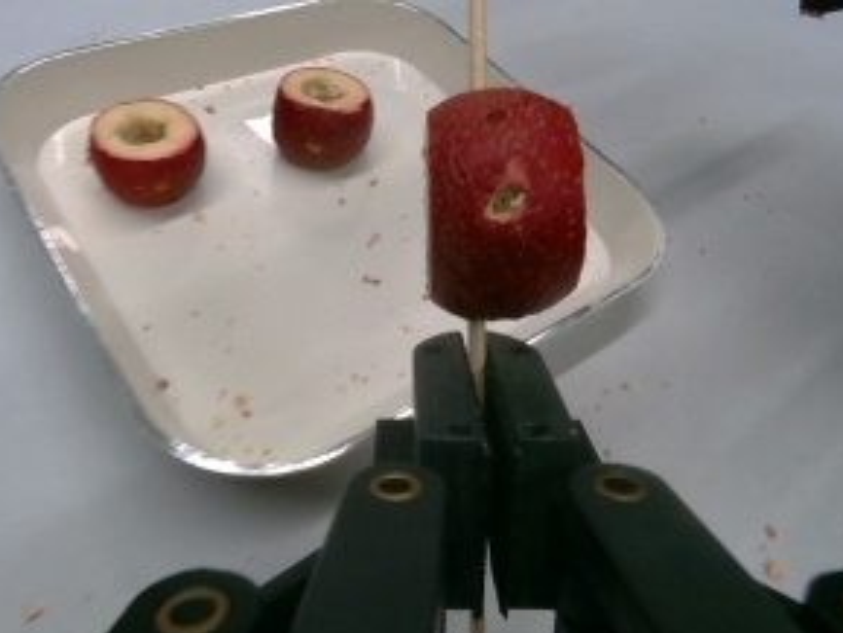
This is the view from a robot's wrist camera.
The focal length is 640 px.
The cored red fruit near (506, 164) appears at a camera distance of 3 inches.
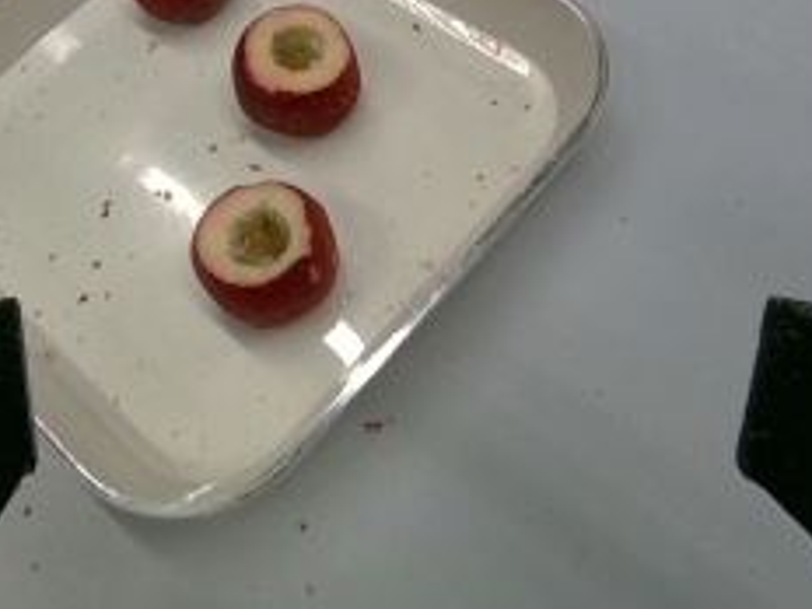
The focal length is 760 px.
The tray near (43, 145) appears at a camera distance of 8 inches.
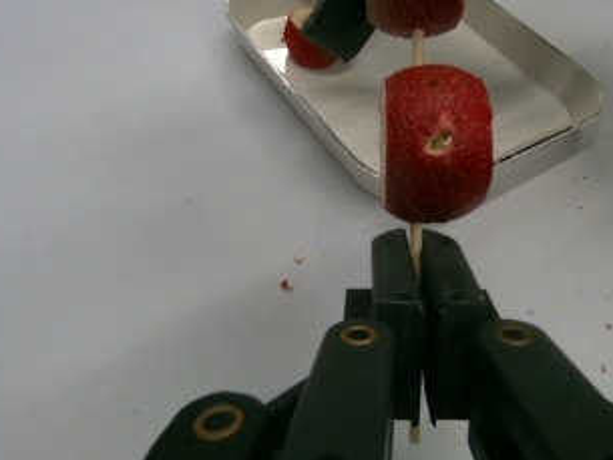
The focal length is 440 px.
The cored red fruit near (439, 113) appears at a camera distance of 3 inches.
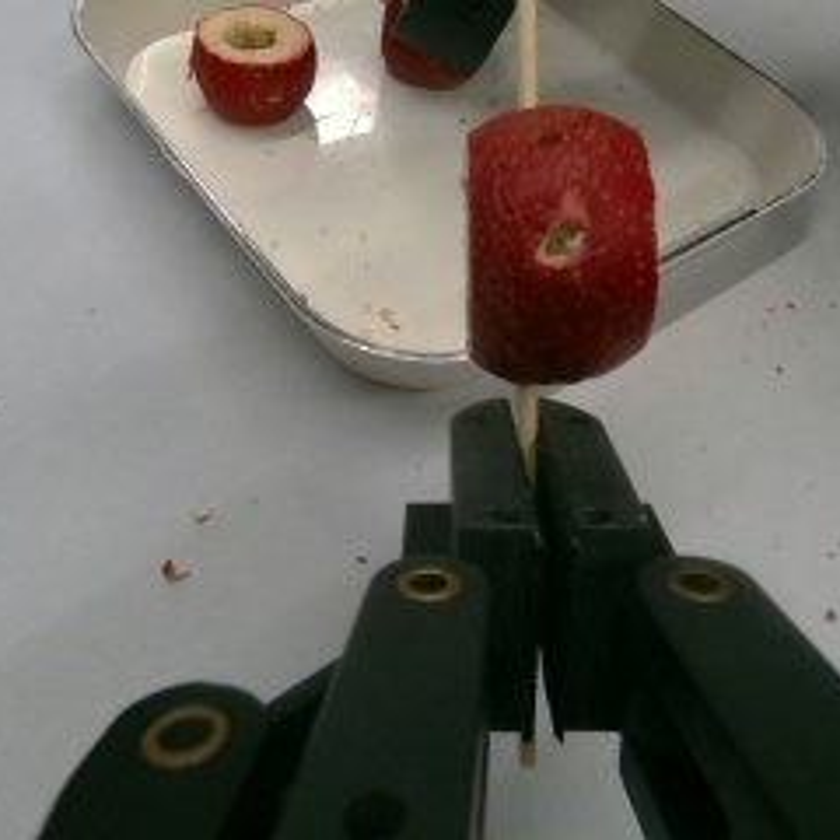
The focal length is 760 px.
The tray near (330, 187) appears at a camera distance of 7 inches.
